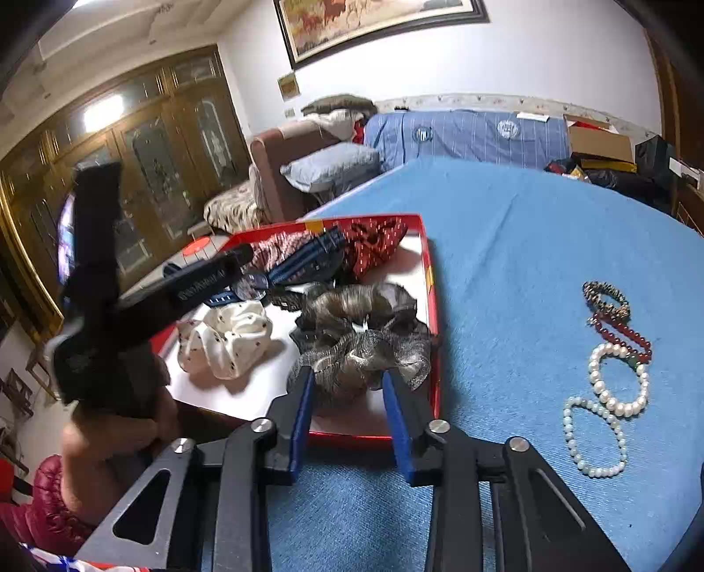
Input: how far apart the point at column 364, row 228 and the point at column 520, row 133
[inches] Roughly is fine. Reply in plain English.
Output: The real-world distance between the point at column 364, row 228 and the point at column 520, row 133 is approximately 60 in.
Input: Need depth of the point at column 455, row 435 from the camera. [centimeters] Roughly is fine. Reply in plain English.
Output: Seen from the camera, the point at column 455, row 435 lies at a depth of 7 cm.
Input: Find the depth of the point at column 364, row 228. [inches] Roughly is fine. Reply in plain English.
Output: The range from the camera to the point at column 364, row 228 is 10 in.
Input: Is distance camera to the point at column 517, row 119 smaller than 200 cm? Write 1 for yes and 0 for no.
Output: 1
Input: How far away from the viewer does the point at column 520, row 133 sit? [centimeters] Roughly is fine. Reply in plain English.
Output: From where the picture was taken, the point at column 520, row 133 is about 105 cm away.
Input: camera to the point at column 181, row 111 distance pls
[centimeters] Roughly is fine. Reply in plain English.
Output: Relative to the camera, the point at column 181, row 111 sits at a depth of 229 cm.
